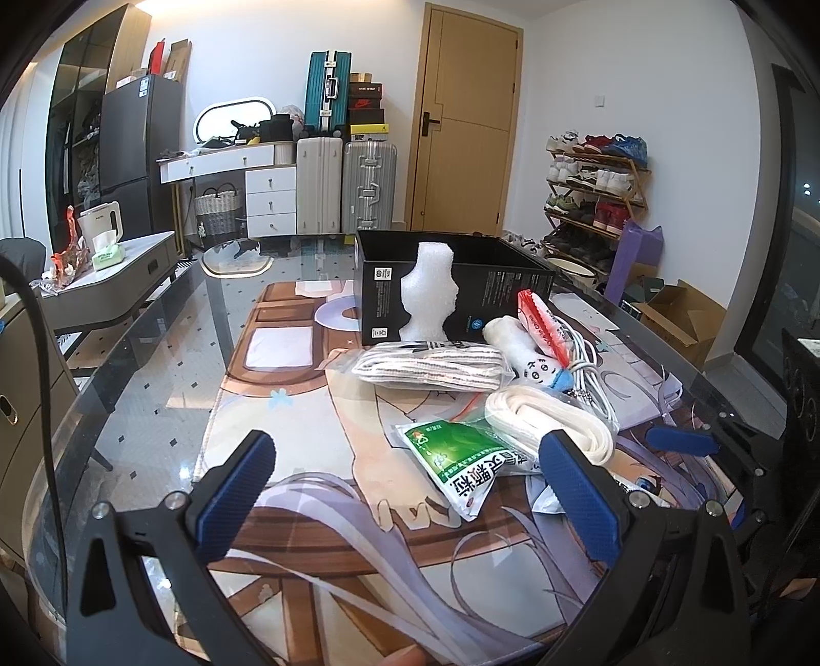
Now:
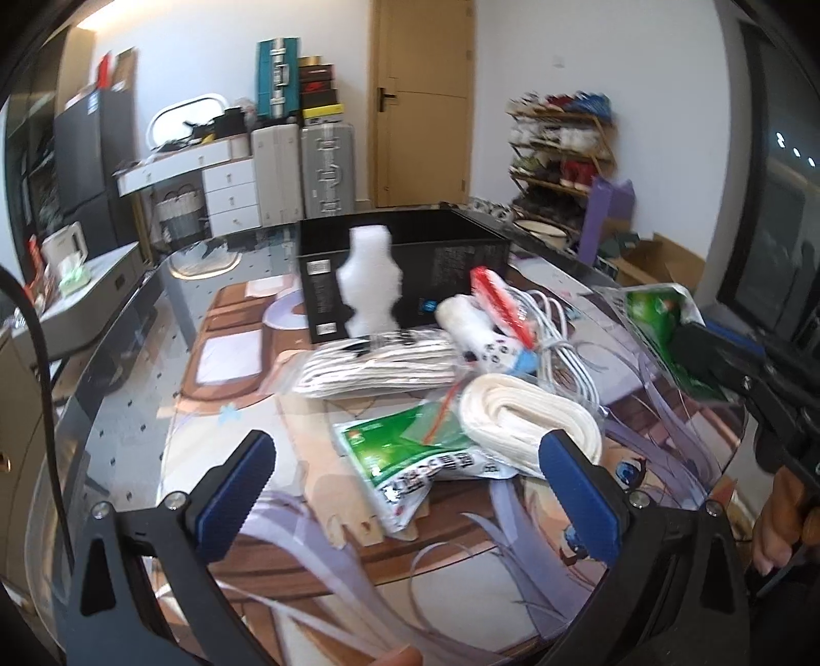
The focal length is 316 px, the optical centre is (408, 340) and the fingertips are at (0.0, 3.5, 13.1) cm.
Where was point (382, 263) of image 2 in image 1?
[444, 278]
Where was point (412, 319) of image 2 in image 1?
[460, 335]
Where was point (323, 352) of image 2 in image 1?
[379, 347]
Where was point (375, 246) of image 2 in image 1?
[440, 261]
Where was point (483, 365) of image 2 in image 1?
[524, 380]
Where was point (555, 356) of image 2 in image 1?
[585, 379]
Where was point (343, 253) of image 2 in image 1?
[407, 264]
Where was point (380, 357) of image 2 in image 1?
[434, 356]
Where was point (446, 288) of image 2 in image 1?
[494, 309]
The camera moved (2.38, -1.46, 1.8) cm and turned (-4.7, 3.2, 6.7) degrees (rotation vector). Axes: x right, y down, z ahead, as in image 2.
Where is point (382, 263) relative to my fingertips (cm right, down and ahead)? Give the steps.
Match in image 1: (444, 278)
Lens distortion: small
Corrected for the turn = (444, 278) rotated by (4.7, -3.2, -6.7) degrees = (418, 248)
Parallax in x = 418 - 382 = 36 px
Pixels from centre = 418 - 408 = 10 px
Depth = (focal length * move right - pixels from centre * move ahead) / parallax = (316 * 2.38 - 10 * 1.8) / 36 = (752.08 - 18) / 36 = 734.08 / 36 = 20.4 cm
Right of the camera = (x - centre x) * depth / focal length = (382 - 408) * 20.4 / 316 = -1.7 cm
Down from the camera = (y - centre y) * depth / focal length = (263 - 340) * 20.4 / 316 = -5.0 cm
From the fingertips = (right, down, depth) - fingertips = (-1.7, -5.0, 20.4) - (0.0, 3.5, 13.1) = (-1.7, -8.5, 7.3) cm
Between the fingers? no
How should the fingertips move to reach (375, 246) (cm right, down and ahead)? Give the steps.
Match in image 1: (440, 261)
Lens distortion: small
Corrected for the turn = (440, 261) rotated by (4.7, -3.2, -6.7) degrees = (412, 231)
Parallax in x = 412 - 375 = 37 px
Pixels from centre = 412 - 408 = 4 px
Depth = (focal length * move right - pixels from centre * move ahead) / parallax = (316 * 2.38 - 4 * 1.8) / 37 = (752.08 - 7.2) / 37 = 744.88 / 37 = 20.1 cm
Right of the camera ~ -2.2 cm
Down from the camera ~ -6.3 cm
From the fingertips = (right, down, depth) - fingertips = (-2.2, -6.3, 20.1) - (0.0, 3.5, 13.1) = (-2.2, -9.8, 7.0) cm
Between the fingers? no
